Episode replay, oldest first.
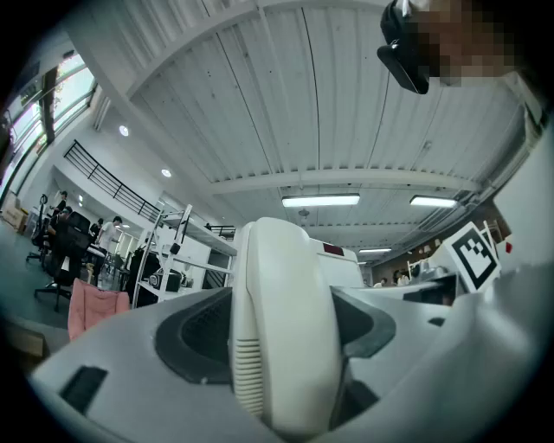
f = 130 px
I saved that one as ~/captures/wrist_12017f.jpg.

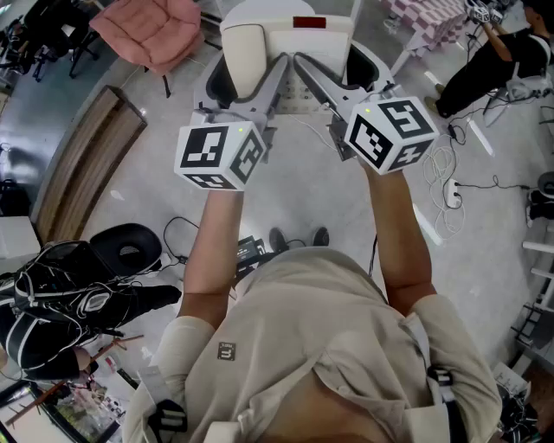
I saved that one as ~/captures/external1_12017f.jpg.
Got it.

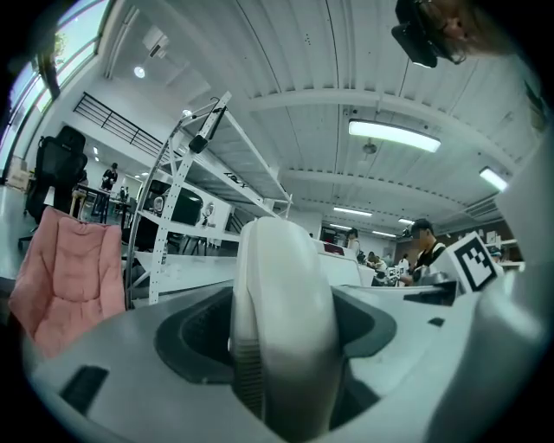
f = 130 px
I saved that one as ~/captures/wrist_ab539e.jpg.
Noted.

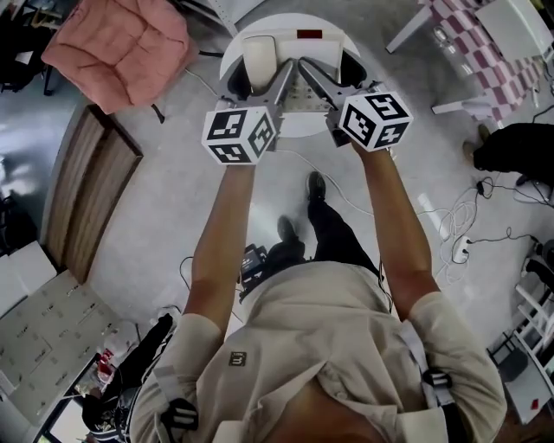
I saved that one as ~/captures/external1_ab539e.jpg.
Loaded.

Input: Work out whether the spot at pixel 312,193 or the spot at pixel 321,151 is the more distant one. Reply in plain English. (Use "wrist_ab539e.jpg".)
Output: As for the spot at pixel 312,193 and the spot at pixel 321,151, the farther away is the spot at pixel 312,193.
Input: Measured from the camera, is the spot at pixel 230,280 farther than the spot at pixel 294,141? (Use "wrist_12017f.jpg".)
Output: Yep.
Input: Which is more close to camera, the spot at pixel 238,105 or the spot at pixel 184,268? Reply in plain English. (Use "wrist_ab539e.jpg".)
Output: When the spot at pixel 238,105 and the spot at pixel 184,268 are compared by distance to the camera, the closer is the spot at pixel 184,268.
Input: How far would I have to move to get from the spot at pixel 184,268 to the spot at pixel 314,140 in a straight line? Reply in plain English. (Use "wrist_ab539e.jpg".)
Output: The 3D distance between the spot at pixel 184,268 and the spot at pixel 314,140 comes to 2.54 m.
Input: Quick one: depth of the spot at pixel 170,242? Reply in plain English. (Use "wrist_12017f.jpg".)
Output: The distance from the camera to the spot at pixel 170,242 is 4.89 m.
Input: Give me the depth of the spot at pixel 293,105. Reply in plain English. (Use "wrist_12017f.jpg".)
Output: Relative to the camera, the spot at pixel 293,105 sits at a depth of 1.07 m.
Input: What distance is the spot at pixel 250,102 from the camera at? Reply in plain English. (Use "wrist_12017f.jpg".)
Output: Along the camera's viewing axis, the spot at pixel 250,102 is 1.07 m out.
